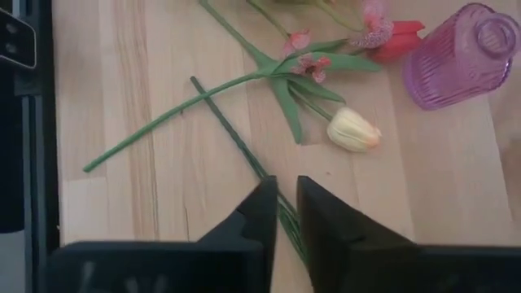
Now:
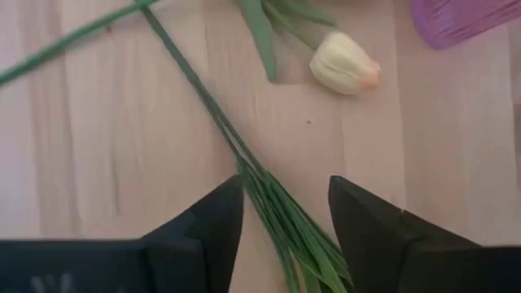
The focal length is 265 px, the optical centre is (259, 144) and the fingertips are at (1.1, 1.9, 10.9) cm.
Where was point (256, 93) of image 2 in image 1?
[287, 151]
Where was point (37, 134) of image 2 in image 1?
[134, 188]
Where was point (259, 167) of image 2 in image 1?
[291, 207]
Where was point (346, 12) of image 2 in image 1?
[352, 89]
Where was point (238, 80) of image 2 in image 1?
[273, 143]
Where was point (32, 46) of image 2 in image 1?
[132, 129]
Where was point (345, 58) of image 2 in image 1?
[351, 127]
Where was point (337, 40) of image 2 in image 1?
[345, 114]
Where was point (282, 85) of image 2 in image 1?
[307, 145]
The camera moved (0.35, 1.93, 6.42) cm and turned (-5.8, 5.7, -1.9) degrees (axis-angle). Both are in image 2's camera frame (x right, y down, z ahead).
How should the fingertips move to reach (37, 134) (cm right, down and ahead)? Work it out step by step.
Match in image 1: (134, 188)
Lens distortion: small
Without the rotation = (134, 188) rotated by (5.8, -5.7, 1.9) degrees = (101, 158)
Parallax in x = 101 - 37 = 64 px
Pixels from centre = 101 - 259 = -158 px
Depth = (focal length * move right - pixels from centre * move ahead) / parallax = (265 * 0.35 - (-158) * 6.42) / 64 = (92.75 - (-1014.36)) / 64 = 1107.11 / 64 = 17.3 cm
Right of the camera: about -14.7 cm
Down from the camera: about -0.7 cm
Offset = (right, down, depth) - fingertips = (-14.7, -0.7, 17.3) - (1.1, 1.9, 10.9) = (-15.8, -2.6, 6.4) cm
Between the fingers? no
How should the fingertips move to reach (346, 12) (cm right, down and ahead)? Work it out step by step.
Match in image 1: (352, 89)
Lens distortion: small
Without the rotation = (352, 89) rotated by (5.8, -5.7, 1.9) degrees = (327, 65)
Parallax in y = 65 - 12 = 53 px
Pixels from centre = 65 - 144 = -79 px
Depth = (focal length * move down - pixels from centre * move ahead) / parallax = (265 * 1.93 - (-79) * 6.42) / 53 = (511.45 - (-507.18)) / 53 = 1018.63 / 53 = 19.2 cm
Right of the camera = (x - centre x) * depth / focal length = (346 - 259) * 19.2 / 265 = 6.3 cm
Down from the camera = (y - centre y) * depth / focal length = (12 - 144) * 19.2 / 265 = -9.6 cm
Offset = (right, down, depth) - fingertips = (6.3, -9.6, 19.2) - (1.1, 1.9, 10.9) = (5.2, -11.5, 8.3) cm
Between the fingers? no
